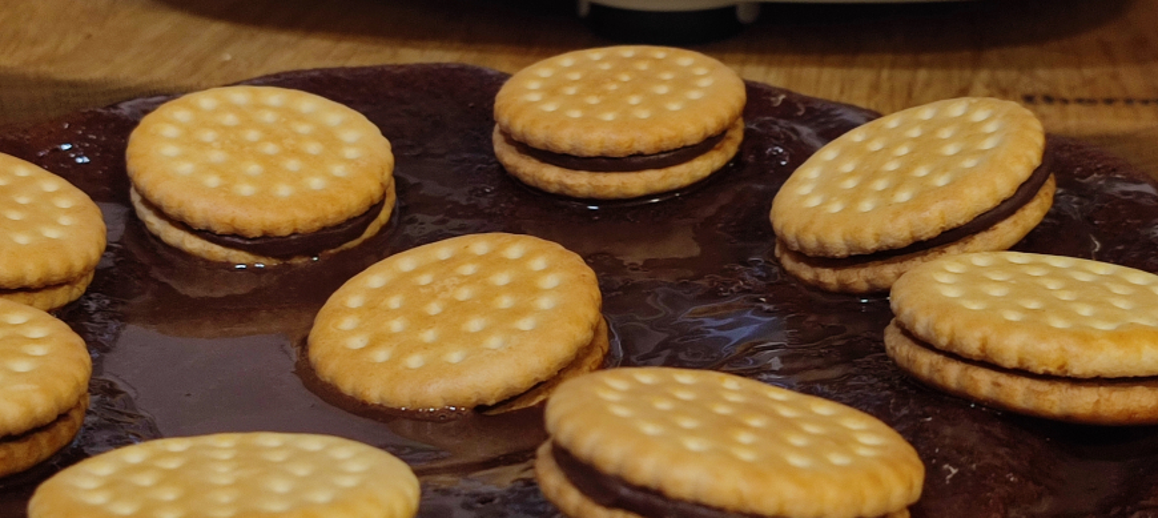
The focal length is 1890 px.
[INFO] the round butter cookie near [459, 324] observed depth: 40.8cm
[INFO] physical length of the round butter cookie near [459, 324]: 6.4cm
